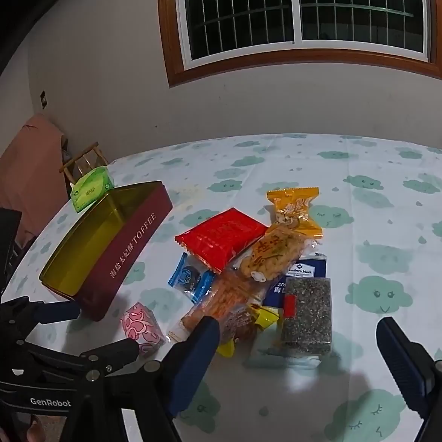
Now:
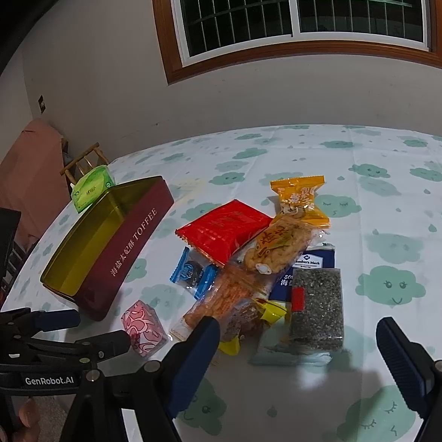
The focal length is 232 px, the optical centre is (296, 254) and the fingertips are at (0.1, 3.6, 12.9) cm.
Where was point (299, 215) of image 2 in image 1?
[293, 226]
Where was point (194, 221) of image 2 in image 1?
[193, 229]
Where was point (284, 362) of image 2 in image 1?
[276, 365]
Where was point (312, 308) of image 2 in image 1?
[303, 314]
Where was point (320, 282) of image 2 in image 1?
[311, 290]
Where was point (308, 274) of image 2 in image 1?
[300, 283]
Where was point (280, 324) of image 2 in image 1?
[273, 329]
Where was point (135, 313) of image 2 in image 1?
[134, 314]
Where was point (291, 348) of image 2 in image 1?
[283, 352]
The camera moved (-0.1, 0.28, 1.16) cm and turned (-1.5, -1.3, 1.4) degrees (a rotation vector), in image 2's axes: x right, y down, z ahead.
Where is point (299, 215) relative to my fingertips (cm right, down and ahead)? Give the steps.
Same point in image 1: (293, 226)
Lens distortion: small
Corrected for the turn = (293, 226) rotated by (1.5, 1.3, -1.4) degrees = (298, 220)
Parallax in y = 220 − 215 = 5 px, too small to triangulate
Depth ≈ 26.0 cm
Right of the camera = (x − centre x) × depth / focal length = (299 − 296) × 26.0 / 232 = 0.3 cm
Down from the camera = (y − centre y) × depth / focal length = (215 − 254) × 26.0 / 232 = -4.4 cm
From the fingertips = (right, down, depth) − fingertips = (0.3, -4.4, 26.0) − (0.1, 3.6, 12.9) = (0.2, -8.0, 13.1) cm
Between the fingers? no
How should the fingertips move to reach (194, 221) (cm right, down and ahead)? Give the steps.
Same point in image 1: (193, 229)
Lens distortion: small
Corrected for the turn = (193, 229) rotated by (1.5, 1.3, -1.4) degrees = (198, 226)
Parallax in y = 226 − 221 = 5 px, too small to triangulate
Depth ≈ 21.3 cm
Right of the camera ≈ -10.2 cm
Down from the camera ≈ -3.2 cm
From the fingertips = (right, down, depth) − fingertips = (-10.2, -3.2, 21.3) − (0.1, 3.6, 12.9) = (-10.3, -6.8, 8.4) cm
Between the fingers? no
